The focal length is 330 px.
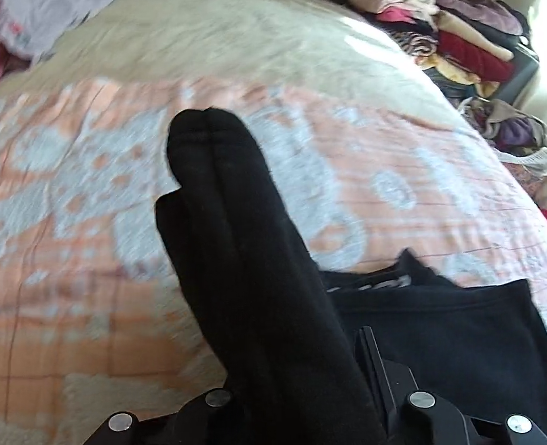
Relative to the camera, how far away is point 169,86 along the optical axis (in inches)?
16.40

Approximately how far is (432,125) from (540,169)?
105.3cm

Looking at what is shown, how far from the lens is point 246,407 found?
73mm

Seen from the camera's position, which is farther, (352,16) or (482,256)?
(352,16)

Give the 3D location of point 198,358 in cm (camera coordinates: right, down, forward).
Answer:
(-5.1, 8.6, 19.4)

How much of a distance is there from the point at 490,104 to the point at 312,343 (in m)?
1.724

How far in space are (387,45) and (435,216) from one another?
88.6cm

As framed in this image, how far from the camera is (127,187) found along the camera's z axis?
0.278m

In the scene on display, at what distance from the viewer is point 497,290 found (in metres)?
0.264

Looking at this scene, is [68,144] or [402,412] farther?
[68,144]

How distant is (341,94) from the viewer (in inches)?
21.50

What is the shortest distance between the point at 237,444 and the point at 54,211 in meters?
0.267

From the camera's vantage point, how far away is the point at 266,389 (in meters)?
0.071

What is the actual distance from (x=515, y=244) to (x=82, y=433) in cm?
54.6

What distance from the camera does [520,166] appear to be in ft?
3.704

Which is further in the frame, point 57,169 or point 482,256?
point 482,256

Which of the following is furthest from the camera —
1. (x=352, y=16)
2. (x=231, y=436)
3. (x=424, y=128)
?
(x=352, y=16)

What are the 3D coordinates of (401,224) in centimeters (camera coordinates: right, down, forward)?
(13.9, 0.0, 33.6)

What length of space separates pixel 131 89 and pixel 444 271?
45.9 centimetres

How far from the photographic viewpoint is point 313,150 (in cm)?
38.4

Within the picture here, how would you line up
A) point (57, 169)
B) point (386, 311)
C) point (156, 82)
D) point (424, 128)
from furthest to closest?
1. point (424, 128)
2. point (156, 82)
3. point (57, 169)
4. point (386, 311)

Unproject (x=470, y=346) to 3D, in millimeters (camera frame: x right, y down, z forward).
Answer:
(170, 105, 229)

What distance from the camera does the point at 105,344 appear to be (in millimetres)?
183
